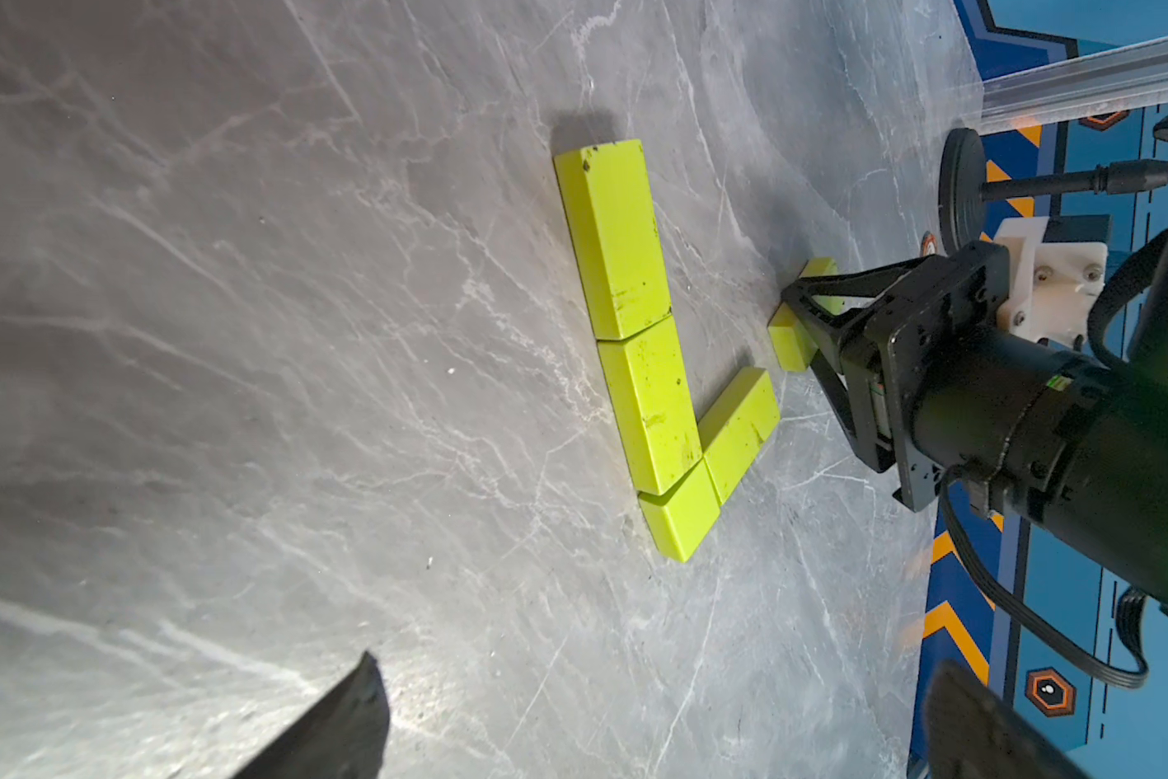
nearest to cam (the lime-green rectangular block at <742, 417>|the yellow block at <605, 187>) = yellow block
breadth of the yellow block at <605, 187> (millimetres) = 31
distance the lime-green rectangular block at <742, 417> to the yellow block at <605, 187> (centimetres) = 12.1
